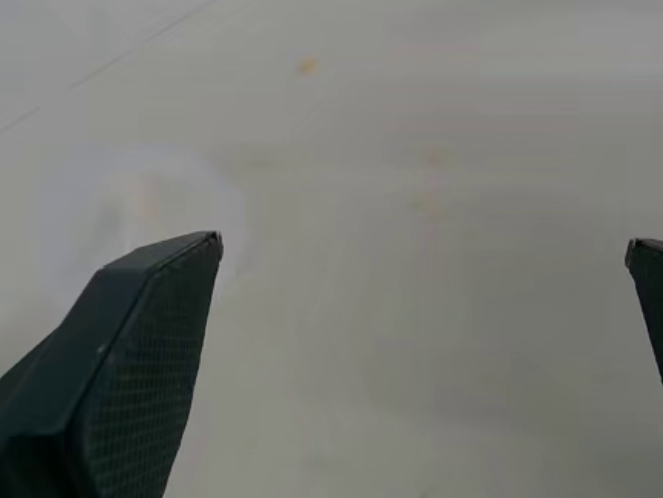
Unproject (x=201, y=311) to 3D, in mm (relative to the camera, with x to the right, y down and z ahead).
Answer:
(-20, 9, 94)

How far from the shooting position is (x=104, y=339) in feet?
0.217

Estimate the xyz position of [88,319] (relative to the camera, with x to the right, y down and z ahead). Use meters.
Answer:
(-0.027, 0.008, 0.069)

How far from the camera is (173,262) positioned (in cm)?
8.2

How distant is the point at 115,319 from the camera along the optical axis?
69 millimetres

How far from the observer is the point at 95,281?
7.5 cm

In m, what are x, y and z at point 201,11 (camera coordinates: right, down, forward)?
(-0.082, -0.150, 0.380)

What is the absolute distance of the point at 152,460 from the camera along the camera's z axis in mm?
75

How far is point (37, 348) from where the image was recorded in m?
0.068

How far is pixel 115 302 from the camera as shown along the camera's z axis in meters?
0.071

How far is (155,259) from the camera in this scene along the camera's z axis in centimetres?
8.1

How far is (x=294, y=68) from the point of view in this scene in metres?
0.309
